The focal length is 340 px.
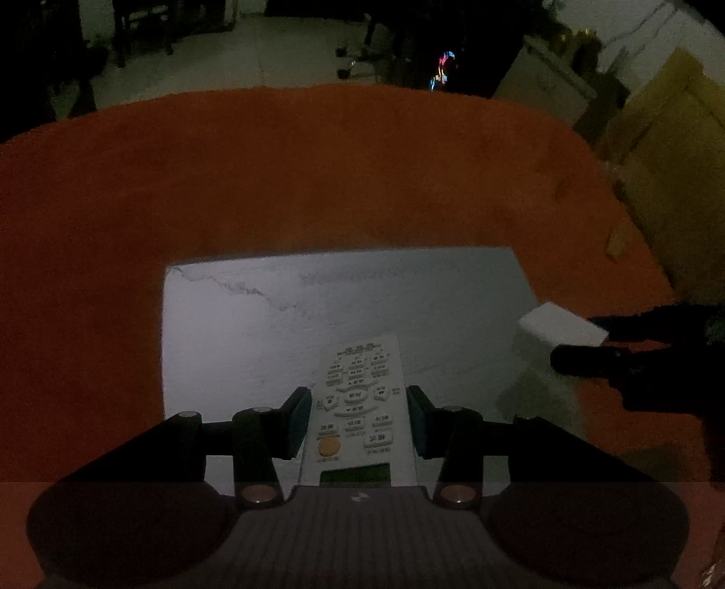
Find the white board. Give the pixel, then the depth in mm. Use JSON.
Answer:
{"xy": [316, 298], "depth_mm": 274}

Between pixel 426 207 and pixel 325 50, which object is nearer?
pixel 426 207

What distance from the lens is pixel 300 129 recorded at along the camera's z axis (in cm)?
42.1

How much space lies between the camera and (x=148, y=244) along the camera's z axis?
0.290 metres

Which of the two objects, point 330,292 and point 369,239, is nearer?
point 330,292

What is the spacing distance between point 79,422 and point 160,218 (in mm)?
224

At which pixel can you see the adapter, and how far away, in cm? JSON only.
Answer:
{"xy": [562, 324], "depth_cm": 22.7}

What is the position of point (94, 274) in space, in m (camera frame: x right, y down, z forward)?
(-0.269, -0.041, 0.260)

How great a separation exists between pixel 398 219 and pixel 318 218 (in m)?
0.094

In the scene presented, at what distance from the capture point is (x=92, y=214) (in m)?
0.286

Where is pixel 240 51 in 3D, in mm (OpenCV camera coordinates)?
(-697, -1525, 1416)

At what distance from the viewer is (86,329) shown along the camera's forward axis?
236 millimetres

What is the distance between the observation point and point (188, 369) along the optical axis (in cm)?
22.6

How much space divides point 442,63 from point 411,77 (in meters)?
0.276

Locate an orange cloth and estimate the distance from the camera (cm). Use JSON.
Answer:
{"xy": [316, 171], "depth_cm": 38.8}

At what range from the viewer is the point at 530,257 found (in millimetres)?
410

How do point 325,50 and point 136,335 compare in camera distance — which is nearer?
point 136,335

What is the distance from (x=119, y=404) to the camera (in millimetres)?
221

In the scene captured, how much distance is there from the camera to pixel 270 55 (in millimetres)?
1427

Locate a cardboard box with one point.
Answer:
(671,157)

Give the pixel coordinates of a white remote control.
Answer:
(360, 398)

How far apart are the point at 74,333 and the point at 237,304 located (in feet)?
0.570
